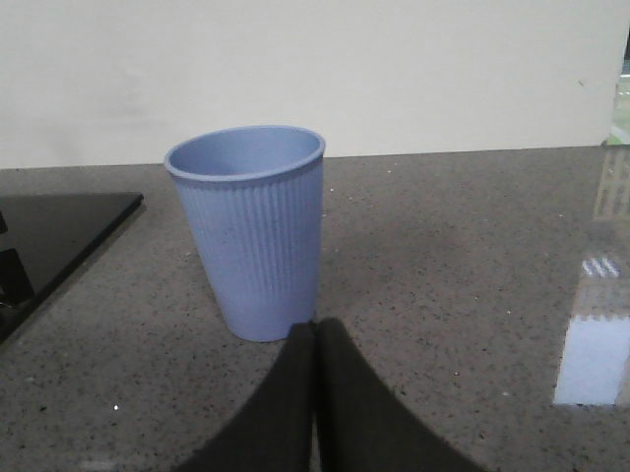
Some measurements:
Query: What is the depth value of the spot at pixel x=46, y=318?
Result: 12.2 in
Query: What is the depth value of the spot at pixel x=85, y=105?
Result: 21.2 in
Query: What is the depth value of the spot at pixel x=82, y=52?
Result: 20.1 in
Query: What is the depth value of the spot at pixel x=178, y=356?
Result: 10.6 in
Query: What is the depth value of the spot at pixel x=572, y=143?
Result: 20.5 in
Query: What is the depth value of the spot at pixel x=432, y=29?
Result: 18.8 in
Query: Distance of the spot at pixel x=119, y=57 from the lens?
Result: 20.1 in
